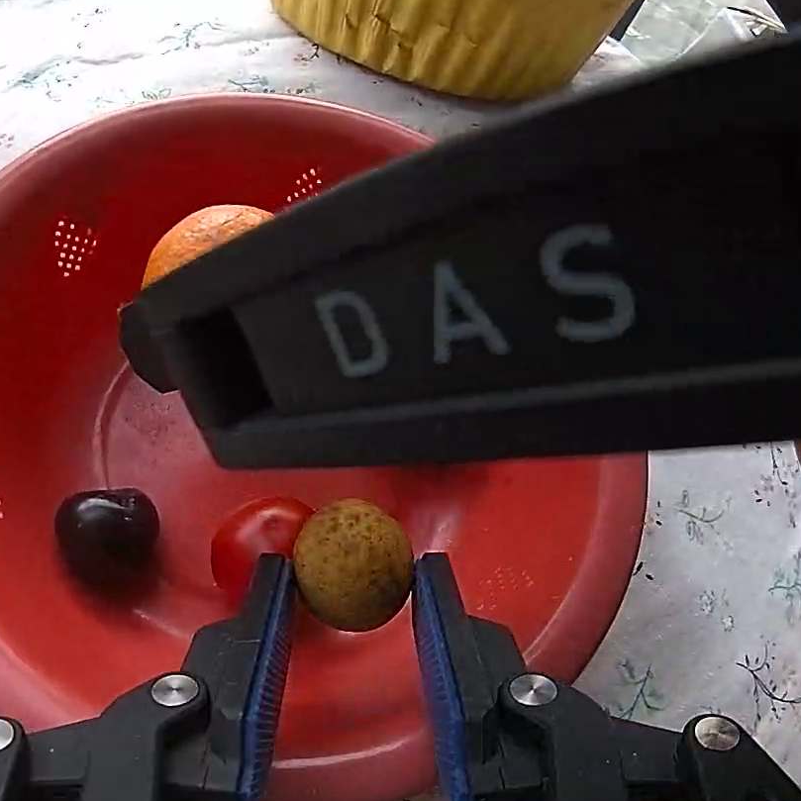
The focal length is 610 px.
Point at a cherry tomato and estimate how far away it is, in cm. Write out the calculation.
Location: (268, 524)
Opposite edges: (214, 578), (297, 500)
Span in pixels = √((297 - 214)² + (578 - 500)²) = 114 px
Actual span ≈ 3.0 cm
Distance = focal length · actual span / span in pixels = 610 · 3.0 / 114 = 16.1 cm
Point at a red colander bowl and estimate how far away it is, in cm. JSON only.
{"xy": [10, 403], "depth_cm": 15.0}
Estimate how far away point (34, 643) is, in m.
0.11
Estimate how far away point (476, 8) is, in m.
0.23
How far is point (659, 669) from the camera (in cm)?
18.3
